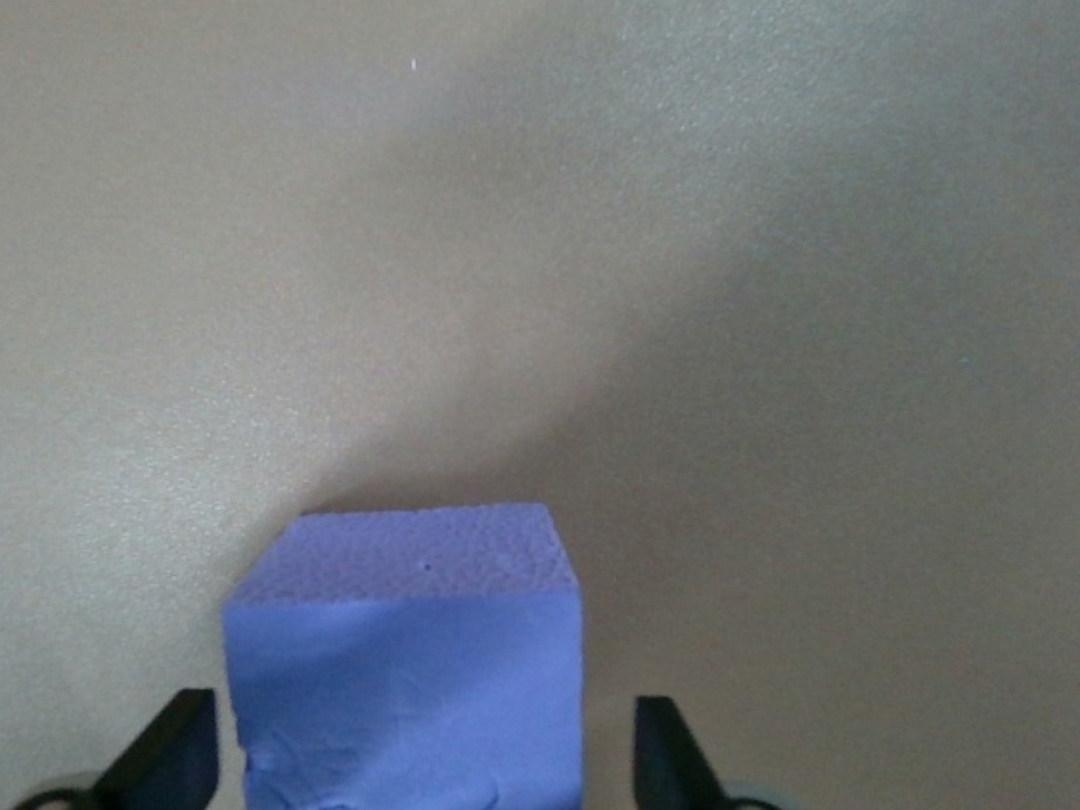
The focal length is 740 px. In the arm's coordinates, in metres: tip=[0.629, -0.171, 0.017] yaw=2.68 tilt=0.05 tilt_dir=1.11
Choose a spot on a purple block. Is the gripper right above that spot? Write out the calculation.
Purple block: pixel (408, 734)
Where the gripper would land: (426, 737)
Gap right in the picture ≈ 0.000 m
Gap up in the picture ≈ 0.020 m
Picture right, in the arm's axes = (cos(yaw), sin(yaw)) = (cos(2.68), sin(2.68)) = (-0.895, 0.445)
Picture up, in the arm's axes = (-sin(yaw), cos(yaw)) = (-0.445, -0.895)
Move = gap right × picture right + gap up × picture up = 0.000 × (-0.895, 0.445) + 0.020 × (-0.445, -0.895) = (-0.009, -0.018) m
New position = tip + move = (0.629, -0.171) + (-0.009, -0.018) = (0.620, -0.189) m
Distance to move = √((-0.009)² + (-0.018)²) = 0.02012 m
Lined up (within 0.02 m)? 0.02012 ≥ 0.02, so no
